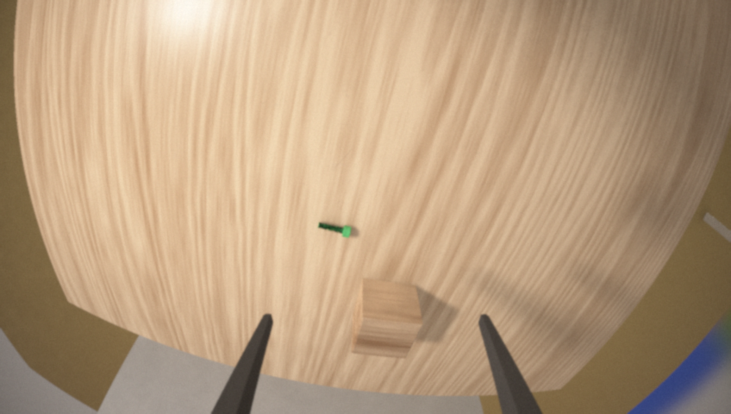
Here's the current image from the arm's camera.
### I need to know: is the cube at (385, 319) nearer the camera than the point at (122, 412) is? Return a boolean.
true

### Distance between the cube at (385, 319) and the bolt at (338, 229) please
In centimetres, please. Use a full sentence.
The straight-line distance between the cube at (385, 319) and the bolt at (338, 229) is 7.8 cm.

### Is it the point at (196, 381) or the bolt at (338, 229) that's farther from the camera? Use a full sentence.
Given the point at (196, 381) and the bolt at (338, 229), the farther one from the lens is the point at (196, 381).

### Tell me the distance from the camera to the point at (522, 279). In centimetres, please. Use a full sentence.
The point at (522, 279) appears at a camera distance of 27.3 cm.

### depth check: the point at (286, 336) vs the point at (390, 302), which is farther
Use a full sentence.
Of the two, the point at (286, 336) and the point at (390, 302), the farther is the point at (286, 336).

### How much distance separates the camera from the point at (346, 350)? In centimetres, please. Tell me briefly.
The scene depth at the point at (346, 350) is 32.0 cm.

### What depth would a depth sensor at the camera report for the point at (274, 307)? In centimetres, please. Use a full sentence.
The point at (274, 307) appears at a camera distance of 28.8 cm.

